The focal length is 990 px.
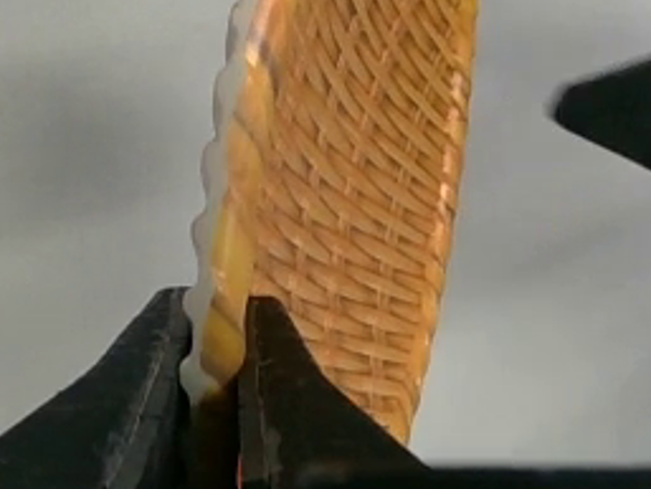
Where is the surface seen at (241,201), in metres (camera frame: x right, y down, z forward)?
(-0.010, -0.005, 0.121)

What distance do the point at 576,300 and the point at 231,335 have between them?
0.505 metres

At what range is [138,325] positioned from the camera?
0.126 meters

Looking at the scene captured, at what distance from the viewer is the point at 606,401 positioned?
2.005 ft

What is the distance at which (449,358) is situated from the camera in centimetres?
53.5

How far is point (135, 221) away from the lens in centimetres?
42.8

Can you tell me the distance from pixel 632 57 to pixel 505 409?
0.799 ft

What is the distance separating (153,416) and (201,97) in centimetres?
35.9

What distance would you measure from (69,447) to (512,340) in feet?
1.629

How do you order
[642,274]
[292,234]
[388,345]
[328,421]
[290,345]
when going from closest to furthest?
[328,421], [290,345], [292,234], [388,345], [642,274]

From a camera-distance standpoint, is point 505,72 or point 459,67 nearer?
point 459,67

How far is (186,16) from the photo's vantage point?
17.50 inches

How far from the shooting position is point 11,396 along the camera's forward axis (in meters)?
0.394

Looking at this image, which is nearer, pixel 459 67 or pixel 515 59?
pixel 459 67

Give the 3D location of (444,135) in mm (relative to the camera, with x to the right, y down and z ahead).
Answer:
(29, -27, 244)

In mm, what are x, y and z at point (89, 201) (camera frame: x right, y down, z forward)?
(-100, -19, 416)

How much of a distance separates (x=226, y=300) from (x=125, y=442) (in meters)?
0.031

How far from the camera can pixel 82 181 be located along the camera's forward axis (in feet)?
1.356

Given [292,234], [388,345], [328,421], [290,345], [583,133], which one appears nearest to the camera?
[328,421]

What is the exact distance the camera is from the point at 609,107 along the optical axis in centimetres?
33.7

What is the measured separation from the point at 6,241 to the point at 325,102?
250 mm

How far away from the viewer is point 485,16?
55.9 centimetres
